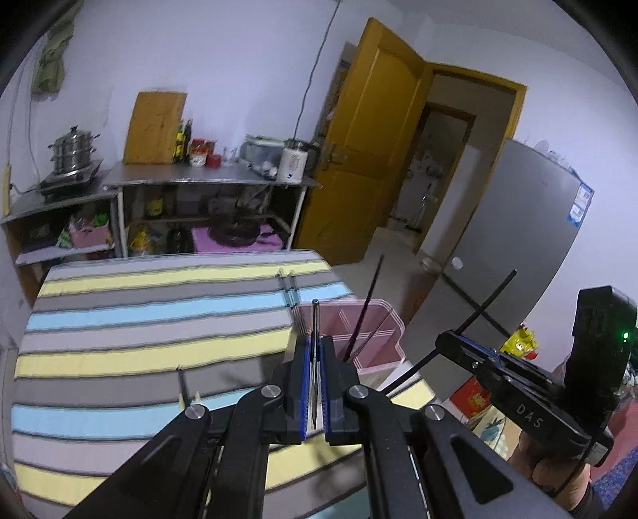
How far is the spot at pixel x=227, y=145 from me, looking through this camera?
~132.5cm

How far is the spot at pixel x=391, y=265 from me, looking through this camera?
~253.3cm

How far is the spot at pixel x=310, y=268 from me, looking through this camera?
~65.1cm

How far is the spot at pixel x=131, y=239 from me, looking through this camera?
~114.6cm

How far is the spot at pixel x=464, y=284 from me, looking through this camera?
~102.6cm

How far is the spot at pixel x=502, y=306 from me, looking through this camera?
~86.3cm

